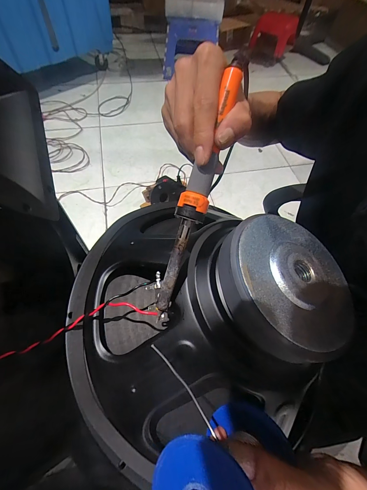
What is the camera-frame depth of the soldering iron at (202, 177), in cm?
19.2
